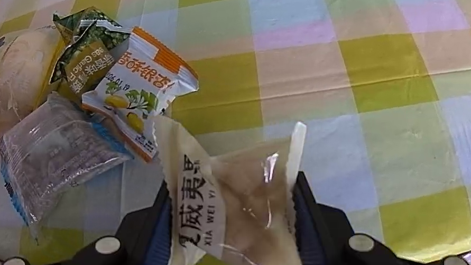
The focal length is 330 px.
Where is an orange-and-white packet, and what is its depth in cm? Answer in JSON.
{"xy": [150, 73], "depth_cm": 18.6}
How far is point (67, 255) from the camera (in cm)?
16.7
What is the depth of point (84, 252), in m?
0.072
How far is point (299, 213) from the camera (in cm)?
10.2
